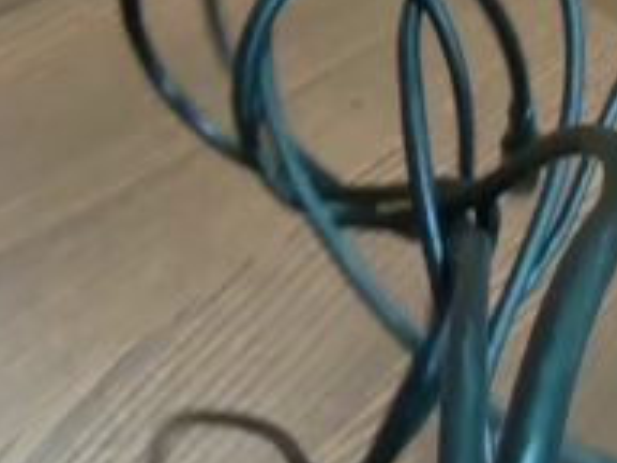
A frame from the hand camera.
The z-distance from the camera to the surface at (149, 387) is 62.1 centimeters.
The front-to-back separation from the surface at (316, 451) back to the surface at (126, 88) is 15.6 centimeters.
The scene depth at the surface at (178, 239) is 69.8 centimeters.
The surface at (184, 262) appears at a camera distance of 68.6 centimeters.
The surface at (101, 36) lies at roughly 80.1 centimeters from the camera.
